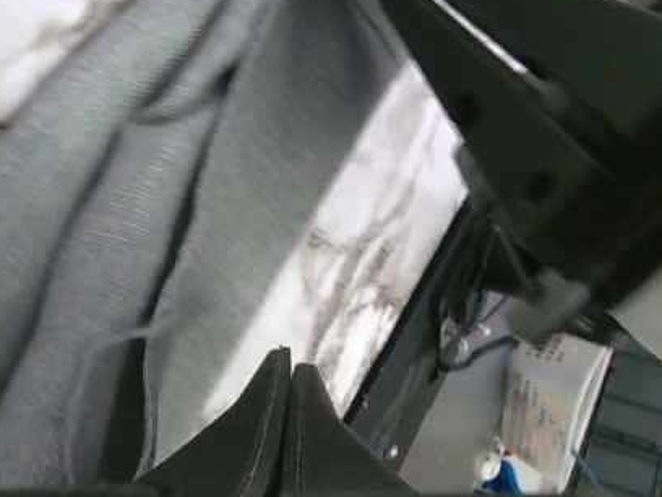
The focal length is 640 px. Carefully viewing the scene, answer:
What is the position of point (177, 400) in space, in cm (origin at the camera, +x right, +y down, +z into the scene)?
(-4.1, 4.0, 16.5)

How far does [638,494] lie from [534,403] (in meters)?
1.80

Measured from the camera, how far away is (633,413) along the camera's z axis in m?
2.47

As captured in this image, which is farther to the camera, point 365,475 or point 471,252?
point 471,252

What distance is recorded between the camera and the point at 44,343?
0.423 feet

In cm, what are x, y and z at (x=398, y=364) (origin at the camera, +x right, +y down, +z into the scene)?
(4.4, 7.6, 41.2)

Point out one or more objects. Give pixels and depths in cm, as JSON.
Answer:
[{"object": "napkin", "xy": [107, 224], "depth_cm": 13.7}]

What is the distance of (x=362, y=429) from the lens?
1.246 feet

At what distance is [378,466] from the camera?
0.276 ft

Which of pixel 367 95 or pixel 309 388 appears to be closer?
pixel 309 388

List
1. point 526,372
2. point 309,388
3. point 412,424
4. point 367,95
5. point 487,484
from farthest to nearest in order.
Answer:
point 487,484
point 526,372
point 412,424
point 367,95
point 309,388

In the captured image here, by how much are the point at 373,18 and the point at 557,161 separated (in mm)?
99

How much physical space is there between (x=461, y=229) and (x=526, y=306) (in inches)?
12.38

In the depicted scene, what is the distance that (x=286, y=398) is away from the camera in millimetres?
114

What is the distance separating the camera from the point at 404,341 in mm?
412

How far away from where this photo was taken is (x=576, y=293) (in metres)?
0.14

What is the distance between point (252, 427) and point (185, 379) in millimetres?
73

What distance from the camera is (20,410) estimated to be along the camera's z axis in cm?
12.5
